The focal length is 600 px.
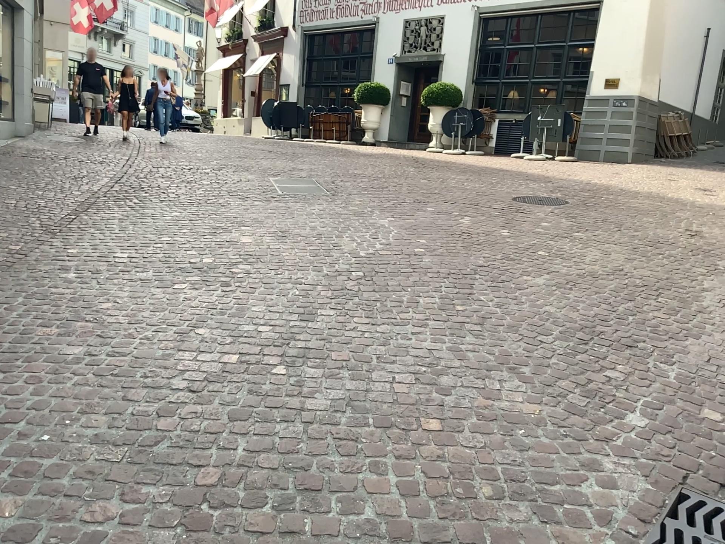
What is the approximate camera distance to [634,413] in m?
2.76

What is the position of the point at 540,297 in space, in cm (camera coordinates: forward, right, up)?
(434, 132, -18)

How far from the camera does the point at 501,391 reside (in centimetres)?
290

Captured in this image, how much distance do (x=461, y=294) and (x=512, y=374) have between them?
1.33 metres

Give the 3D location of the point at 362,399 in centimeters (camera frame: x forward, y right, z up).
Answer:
(275, 3, -58)

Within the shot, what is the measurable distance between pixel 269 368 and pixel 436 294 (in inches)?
67.4

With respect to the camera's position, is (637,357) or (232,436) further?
(637,357)

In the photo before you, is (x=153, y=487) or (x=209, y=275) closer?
(x=153, y=487)

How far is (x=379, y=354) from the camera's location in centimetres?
325

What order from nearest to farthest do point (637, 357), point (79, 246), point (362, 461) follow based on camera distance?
point (362, 461), point (637, 357), point (79, 246)

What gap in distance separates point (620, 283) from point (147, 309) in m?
3.50

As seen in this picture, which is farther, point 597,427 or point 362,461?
point 597,427

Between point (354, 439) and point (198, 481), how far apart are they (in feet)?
2.07

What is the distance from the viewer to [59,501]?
6.43ft

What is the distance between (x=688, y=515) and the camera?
213cm

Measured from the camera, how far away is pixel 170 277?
4309 mm

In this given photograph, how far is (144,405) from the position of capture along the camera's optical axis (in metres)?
2.59

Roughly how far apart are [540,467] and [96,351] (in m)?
2.20

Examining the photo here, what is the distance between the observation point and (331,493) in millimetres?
2080

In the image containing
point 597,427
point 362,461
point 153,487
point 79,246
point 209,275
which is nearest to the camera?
point 153,487

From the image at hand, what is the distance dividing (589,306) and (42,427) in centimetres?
339

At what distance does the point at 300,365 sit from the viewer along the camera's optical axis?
120 inches

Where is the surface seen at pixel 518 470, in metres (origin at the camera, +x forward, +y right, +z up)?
(2.28, 0.61, -0.75)
